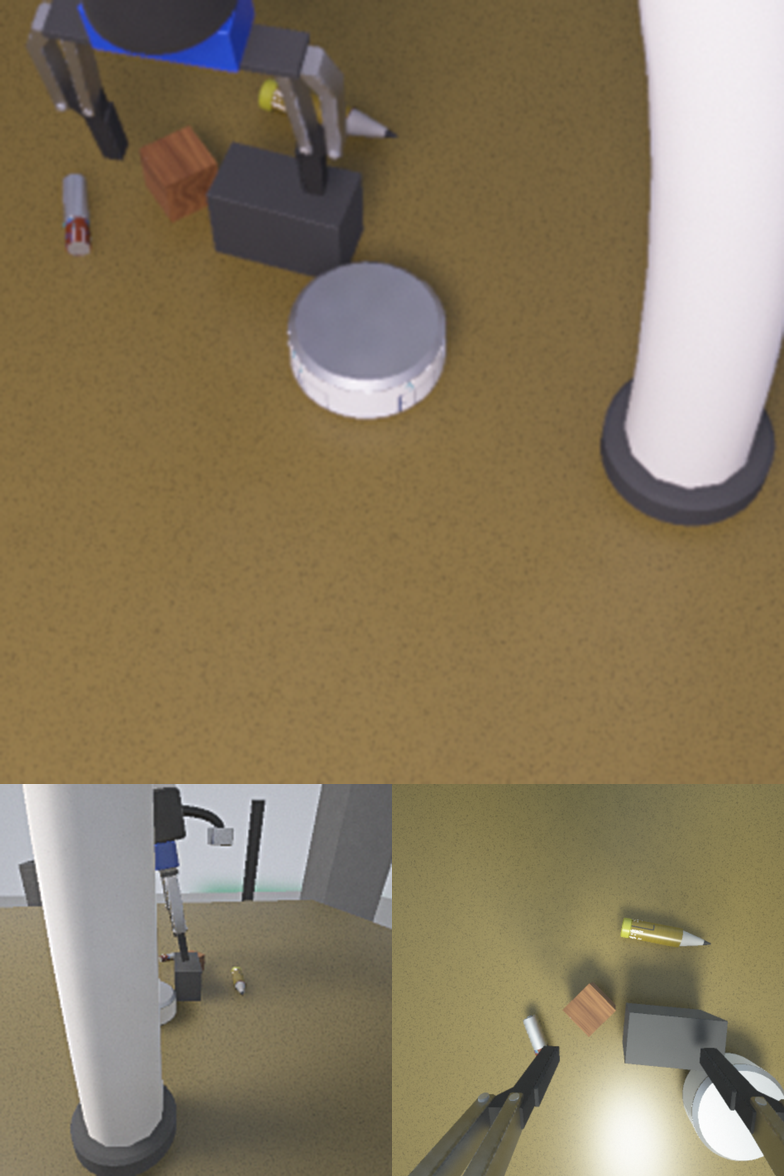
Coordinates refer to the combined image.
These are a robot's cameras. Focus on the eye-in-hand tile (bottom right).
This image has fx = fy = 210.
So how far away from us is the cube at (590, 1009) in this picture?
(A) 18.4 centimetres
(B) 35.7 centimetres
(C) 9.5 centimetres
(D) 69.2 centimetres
A

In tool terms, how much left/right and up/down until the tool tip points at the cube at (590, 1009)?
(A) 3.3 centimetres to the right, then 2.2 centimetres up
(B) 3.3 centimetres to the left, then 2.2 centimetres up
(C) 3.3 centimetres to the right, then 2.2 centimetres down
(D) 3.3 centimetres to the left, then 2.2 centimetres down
B

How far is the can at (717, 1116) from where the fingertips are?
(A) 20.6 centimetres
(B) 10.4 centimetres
B

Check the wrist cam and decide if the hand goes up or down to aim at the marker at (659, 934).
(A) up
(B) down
A

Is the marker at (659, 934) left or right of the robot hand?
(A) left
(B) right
B

